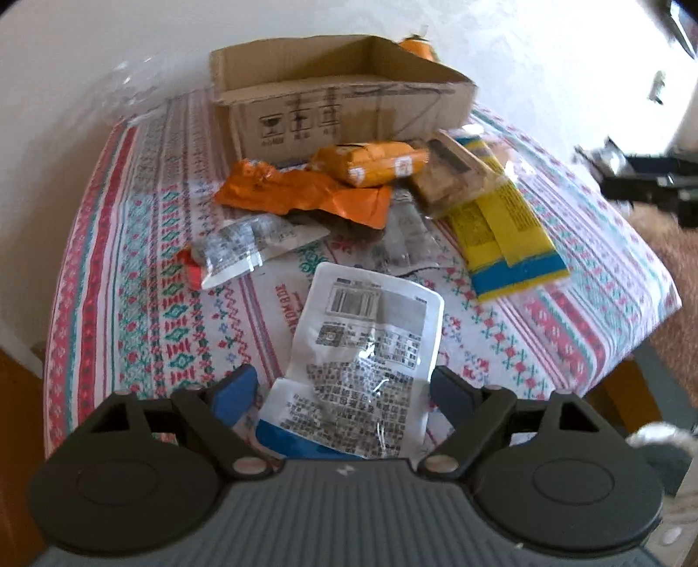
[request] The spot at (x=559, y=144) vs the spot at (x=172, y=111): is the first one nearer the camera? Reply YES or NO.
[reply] NO
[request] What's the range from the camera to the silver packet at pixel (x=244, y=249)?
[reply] 190 millimeters
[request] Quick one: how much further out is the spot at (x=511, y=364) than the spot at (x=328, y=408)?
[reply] 23 millimeters
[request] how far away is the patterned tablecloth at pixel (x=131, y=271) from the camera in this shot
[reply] 194 millimeters
